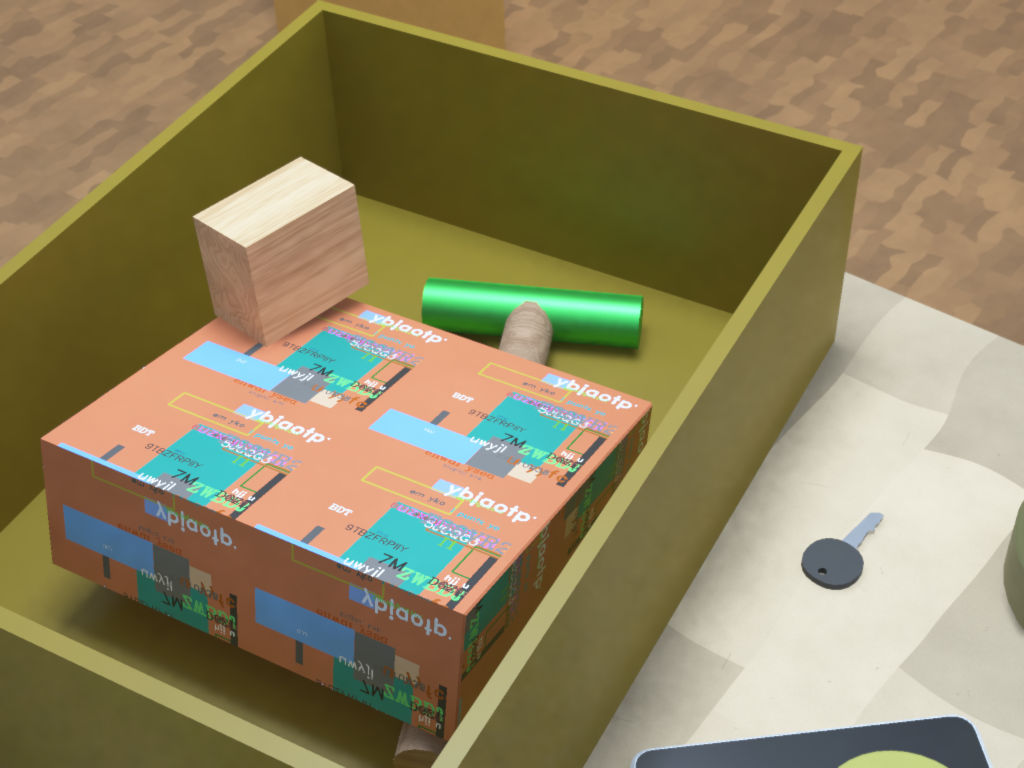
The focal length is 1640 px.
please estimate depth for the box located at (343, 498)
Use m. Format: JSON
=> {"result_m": 0.638}
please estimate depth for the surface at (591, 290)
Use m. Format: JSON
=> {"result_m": 0.865}
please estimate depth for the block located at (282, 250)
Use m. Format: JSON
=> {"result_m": 0.709}
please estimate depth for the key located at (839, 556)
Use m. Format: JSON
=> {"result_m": 0.727}
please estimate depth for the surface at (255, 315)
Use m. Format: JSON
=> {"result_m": 0.718}
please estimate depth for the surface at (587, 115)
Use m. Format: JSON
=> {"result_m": 0.813}
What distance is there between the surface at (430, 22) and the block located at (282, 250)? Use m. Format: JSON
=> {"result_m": 1.628}
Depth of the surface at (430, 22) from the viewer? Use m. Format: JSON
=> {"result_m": 2.275}
